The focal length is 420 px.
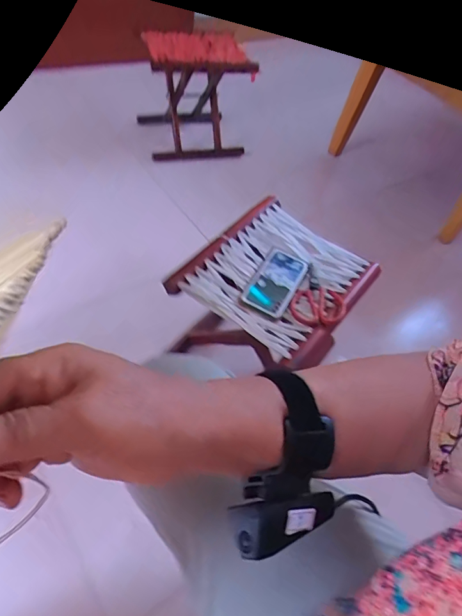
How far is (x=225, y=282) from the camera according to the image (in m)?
0.750

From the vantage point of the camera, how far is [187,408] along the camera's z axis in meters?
0.221

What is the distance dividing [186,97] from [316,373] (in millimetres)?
1483

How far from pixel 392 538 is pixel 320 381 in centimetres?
19.9

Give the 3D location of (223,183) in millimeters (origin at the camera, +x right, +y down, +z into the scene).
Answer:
(-27, -465, 1580)

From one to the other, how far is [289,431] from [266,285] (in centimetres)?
50.7

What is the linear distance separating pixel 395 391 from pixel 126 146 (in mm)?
1480

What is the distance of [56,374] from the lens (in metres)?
0.196

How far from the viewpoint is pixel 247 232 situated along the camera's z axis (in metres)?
0.824

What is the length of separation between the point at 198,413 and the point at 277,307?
1.643ft

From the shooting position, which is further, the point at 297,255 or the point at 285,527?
the point at 297,255

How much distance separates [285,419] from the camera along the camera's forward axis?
251 mm

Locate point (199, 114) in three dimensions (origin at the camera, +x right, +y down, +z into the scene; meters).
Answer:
(-0.119, -0.727, 1.595)

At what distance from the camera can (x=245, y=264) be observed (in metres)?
0.787

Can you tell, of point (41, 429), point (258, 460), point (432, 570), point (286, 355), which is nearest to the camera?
point (41, 429)

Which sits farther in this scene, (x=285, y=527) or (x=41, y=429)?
(x=285, y=527)

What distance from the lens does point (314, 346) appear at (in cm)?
67.3

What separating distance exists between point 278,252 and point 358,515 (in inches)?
20.79

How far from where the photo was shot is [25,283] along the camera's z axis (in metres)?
0.233

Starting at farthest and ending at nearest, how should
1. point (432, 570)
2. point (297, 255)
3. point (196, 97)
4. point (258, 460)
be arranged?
point (196, 97) → point (297, 255) → point (258, 460) → point (432, 570)

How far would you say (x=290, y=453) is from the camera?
0.250 m

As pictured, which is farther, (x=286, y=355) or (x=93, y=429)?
(x=286, y=355)

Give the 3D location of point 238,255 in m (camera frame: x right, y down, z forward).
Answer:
(0.015, -0.099, 0.790)
